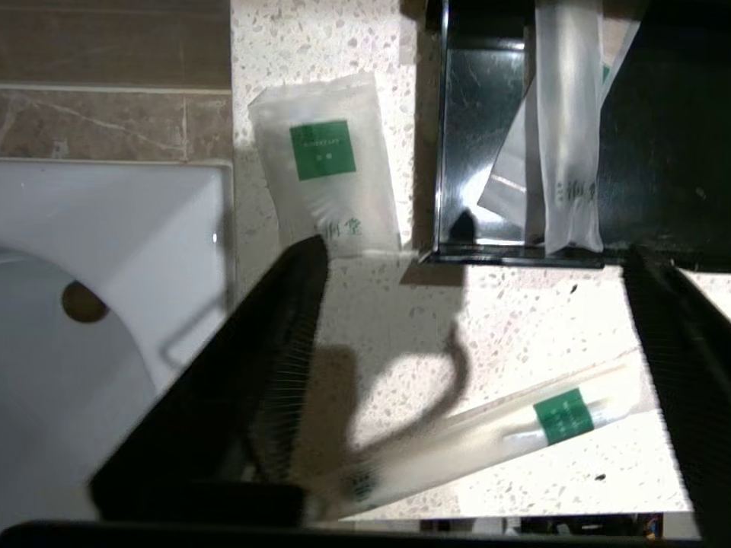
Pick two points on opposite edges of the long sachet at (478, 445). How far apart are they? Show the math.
True size ≈ 3.2 cm
Opposite edges: (466, 412), (486, 466)
Size in the image = √((486 - 466)² + (466 - 412)²) = 58 px
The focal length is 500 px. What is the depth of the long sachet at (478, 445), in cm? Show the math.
Distance = focal length × true size / size in the image = 500 × 3.2 / 58 = 27.6 cm
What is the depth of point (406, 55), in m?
0.264
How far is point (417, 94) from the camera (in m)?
0.267
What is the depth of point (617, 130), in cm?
27.0
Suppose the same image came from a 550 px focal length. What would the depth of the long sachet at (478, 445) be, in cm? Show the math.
Distance = focal length × true size / size in the image = 550 × 3.2 / 58 = 30.3 cm
